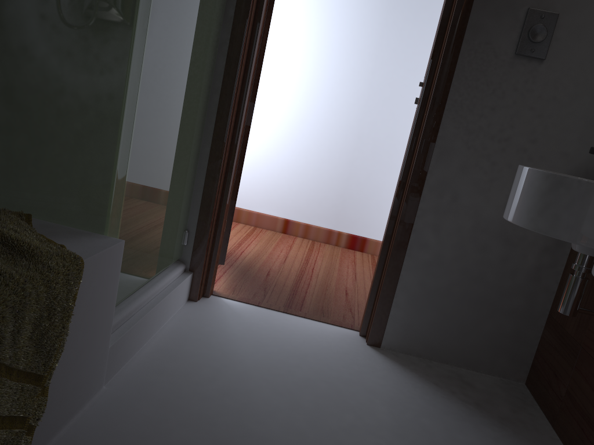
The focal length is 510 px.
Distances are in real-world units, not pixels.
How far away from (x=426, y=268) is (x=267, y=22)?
3.95ft

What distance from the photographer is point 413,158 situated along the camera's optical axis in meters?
2.03

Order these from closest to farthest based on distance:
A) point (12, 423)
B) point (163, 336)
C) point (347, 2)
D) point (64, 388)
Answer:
point (12, 423), point (64, 388), point (163, 336), point (347, 2)

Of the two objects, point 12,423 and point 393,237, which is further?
point 393,237

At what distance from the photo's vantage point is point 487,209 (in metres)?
2.01

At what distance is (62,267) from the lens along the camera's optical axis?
108cm

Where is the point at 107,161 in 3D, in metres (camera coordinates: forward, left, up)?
(1.37, 0.51, 0.16)

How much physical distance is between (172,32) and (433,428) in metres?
1.48

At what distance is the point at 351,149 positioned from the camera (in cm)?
359

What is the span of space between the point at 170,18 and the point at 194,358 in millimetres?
1092

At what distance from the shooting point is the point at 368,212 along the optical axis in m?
3.66

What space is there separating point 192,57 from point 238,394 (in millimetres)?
1121

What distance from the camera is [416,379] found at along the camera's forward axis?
6.43 feet

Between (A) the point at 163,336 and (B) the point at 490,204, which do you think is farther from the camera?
(B) the point at 490,204

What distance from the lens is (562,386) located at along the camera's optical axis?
1.82 meters

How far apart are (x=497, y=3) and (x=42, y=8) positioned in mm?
1506

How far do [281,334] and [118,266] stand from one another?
0.89 metres

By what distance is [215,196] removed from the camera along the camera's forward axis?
2.12m

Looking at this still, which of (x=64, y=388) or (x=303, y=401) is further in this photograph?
(x=303, y=401)

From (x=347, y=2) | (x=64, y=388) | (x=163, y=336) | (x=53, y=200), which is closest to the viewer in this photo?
(x=64, y=388)

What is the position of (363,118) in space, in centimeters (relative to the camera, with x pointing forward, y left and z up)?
(354, -46, 72)

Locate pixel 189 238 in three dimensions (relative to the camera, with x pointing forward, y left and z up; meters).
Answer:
(2.17, 0.45, -0.07)

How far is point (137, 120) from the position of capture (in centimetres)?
144
